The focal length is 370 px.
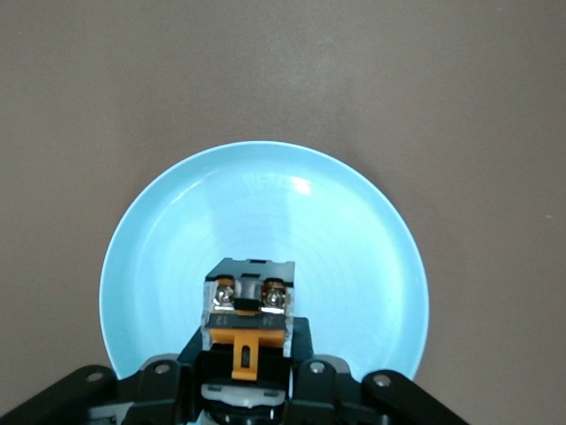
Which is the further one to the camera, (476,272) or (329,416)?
(476,272)

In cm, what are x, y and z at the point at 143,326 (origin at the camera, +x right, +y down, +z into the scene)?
(-8.6, 7.0, 22.7)

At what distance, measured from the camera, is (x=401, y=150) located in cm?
22.3

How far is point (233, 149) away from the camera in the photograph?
0.690ft

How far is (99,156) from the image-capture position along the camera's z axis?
231mm

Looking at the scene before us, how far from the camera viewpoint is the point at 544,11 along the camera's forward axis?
8.57 inches

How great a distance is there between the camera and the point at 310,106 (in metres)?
0.224

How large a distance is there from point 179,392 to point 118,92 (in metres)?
0.193

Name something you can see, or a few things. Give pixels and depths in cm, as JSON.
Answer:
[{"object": "switch", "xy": [250, 313], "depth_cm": 12.3}, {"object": "plate", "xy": [159, 266], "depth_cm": 22.6}]

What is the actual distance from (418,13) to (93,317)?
27.3 cm

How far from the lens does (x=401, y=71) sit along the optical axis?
222 millimetres

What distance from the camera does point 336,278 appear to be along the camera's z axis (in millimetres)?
222

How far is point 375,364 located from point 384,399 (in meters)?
0.127

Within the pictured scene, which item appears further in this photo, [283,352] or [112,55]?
[112,55]

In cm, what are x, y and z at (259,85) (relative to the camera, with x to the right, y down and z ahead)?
(-1.4, -7.7, 22.5)

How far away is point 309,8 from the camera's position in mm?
223

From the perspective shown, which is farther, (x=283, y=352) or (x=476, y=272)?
(x=476, y=272)

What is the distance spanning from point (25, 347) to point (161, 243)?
0.379 ft
